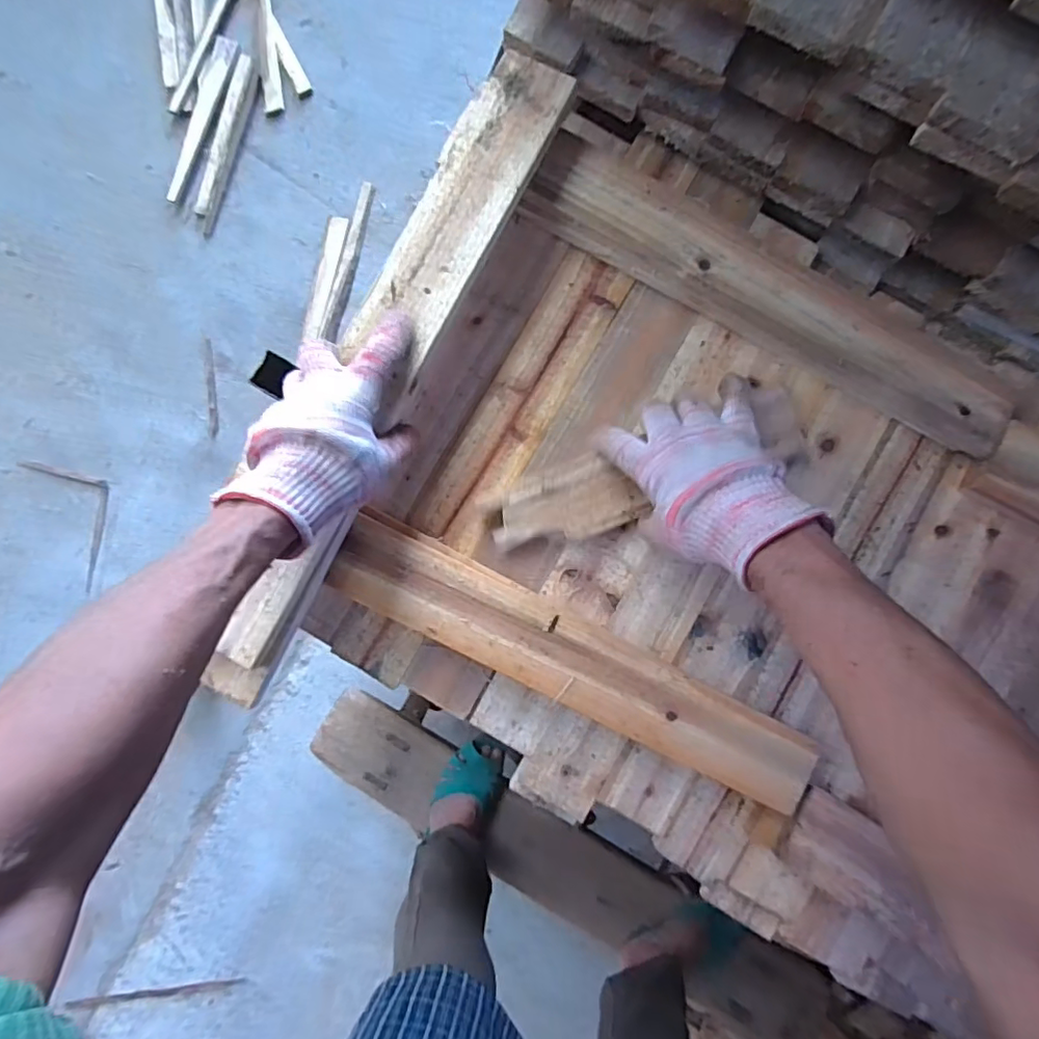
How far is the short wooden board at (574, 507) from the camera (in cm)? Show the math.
Edge pixels: (491, 537), (633, 482)
True size ≈ 12.2 cm
Size in pixels = √((633 - 491)² + (537 - 482)²) = 152 px
Focal length ≈ 580 px
Distance from the camera = focal length · true size / size in pixels = 580 · 12.2 / 152 = 46.6 cm
